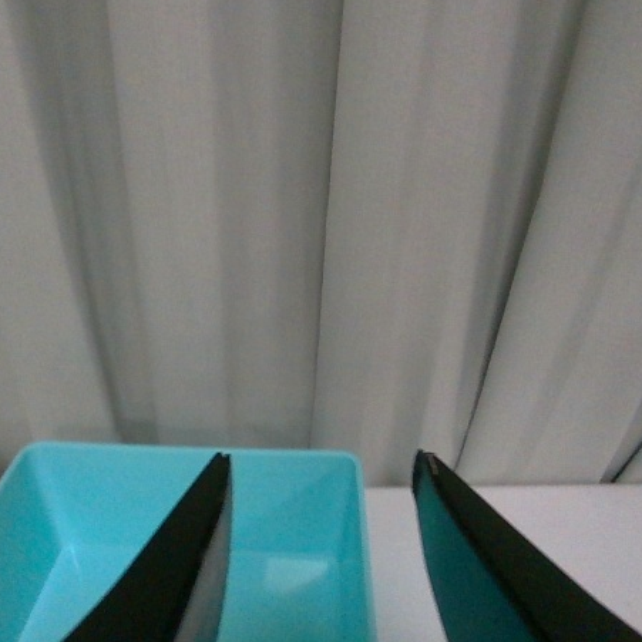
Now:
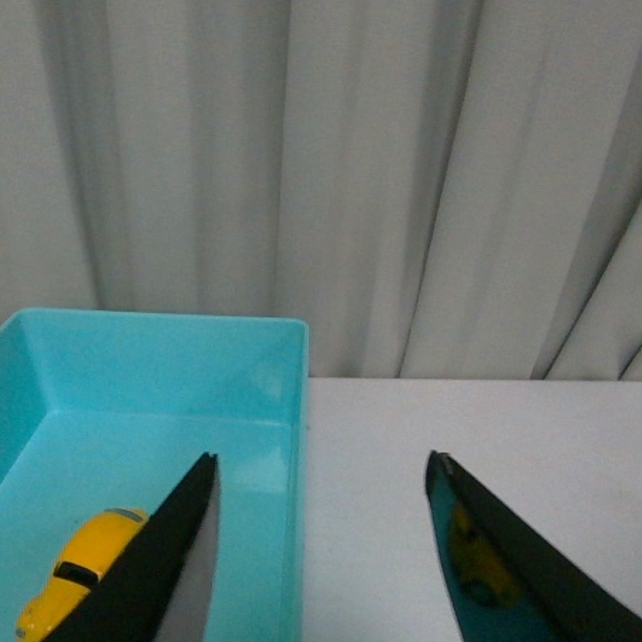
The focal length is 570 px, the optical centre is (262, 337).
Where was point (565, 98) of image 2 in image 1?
out of view
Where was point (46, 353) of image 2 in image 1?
[58, 488]
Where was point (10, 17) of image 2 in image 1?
[6, 131]
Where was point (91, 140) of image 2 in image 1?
[103, 254]
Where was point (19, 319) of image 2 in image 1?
[27, 456]
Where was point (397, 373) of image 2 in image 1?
hidden
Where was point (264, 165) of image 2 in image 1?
[302, 275]
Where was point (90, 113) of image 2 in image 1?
[101, 225]
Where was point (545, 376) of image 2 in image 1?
[617, 477]
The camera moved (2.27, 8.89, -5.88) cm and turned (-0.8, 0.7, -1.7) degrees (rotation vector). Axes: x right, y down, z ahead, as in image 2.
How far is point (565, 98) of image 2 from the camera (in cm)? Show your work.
Same point in image 1: out of view, so can't triangulate
Depth ≈ 40.2 cm
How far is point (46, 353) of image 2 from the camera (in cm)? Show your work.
Same point in image 1: (58, 488)
Lens distortion: small
Corrected for the turn = (58, 488) rotated by (0.8, -0.7, 1.7) degrees = (47, 474)
Shift in y = 474 - 353 = 121 px
Pixels from centre = 474 - 337 = 137 px
Depth = (focal length · move down - pixels from centre · move ahead) / shift = (570 · 8.89 - 137 · (-5.88)) / 121 = (5067.3 - (-805.56)) / 121 = 5872.86 / 121 = 48.5 cm
